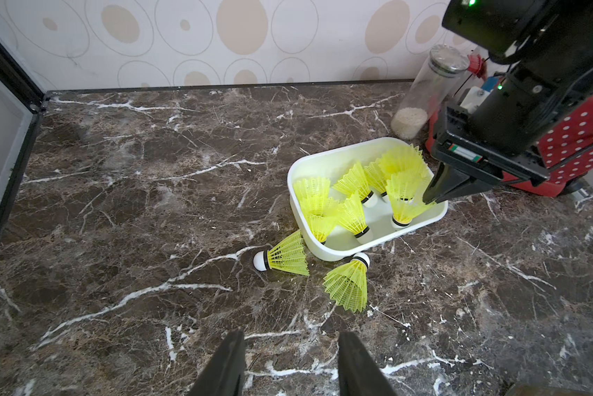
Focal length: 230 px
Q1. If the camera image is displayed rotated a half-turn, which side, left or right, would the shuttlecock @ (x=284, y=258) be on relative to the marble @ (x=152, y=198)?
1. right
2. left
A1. 2

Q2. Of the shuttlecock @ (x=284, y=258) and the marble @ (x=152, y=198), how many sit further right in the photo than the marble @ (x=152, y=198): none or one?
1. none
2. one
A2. 2

